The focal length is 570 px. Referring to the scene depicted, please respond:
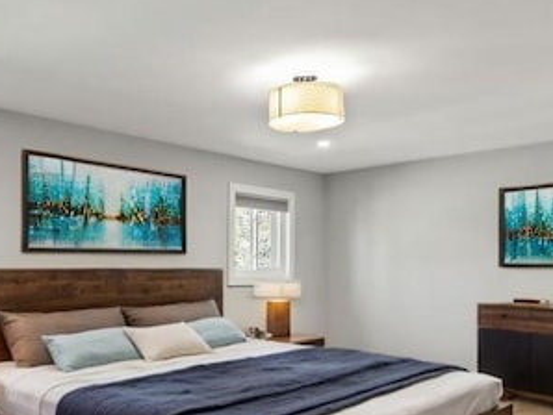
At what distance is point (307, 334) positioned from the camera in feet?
21.8

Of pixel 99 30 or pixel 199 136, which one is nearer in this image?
pixel 99 30

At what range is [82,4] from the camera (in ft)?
8.41

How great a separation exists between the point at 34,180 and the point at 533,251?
454 cm

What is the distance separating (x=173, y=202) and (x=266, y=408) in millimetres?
3006

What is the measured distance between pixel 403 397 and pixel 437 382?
0.46 meters

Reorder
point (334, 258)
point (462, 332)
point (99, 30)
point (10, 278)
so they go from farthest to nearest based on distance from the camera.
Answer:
1. point (334, 258)
2. point (462, 332)
3. point (10, 278)
4. point (99, 30)

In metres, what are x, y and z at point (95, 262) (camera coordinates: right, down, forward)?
(-1.54, 0.47, 4.63)

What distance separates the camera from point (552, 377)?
502 cm

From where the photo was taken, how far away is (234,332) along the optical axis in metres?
4.81

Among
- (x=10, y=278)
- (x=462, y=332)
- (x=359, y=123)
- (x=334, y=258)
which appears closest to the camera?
(x=10, y=278)

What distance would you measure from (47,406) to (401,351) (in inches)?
176

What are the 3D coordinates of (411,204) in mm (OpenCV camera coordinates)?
(1448, -6, 6491)

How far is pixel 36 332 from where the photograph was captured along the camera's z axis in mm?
3725

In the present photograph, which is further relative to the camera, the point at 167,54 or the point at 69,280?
the point at 69,280

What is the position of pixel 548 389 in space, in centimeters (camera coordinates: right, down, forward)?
(230, 158, 503)

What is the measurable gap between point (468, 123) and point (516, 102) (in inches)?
22.7

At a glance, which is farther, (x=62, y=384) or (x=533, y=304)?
(x=533, y=304)

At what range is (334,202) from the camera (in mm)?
7165

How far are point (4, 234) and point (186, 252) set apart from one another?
181cm

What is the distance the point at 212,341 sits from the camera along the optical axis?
457cm

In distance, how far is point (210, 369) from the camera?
11.6 feet

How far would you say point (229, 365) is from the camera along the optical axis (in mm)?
3696
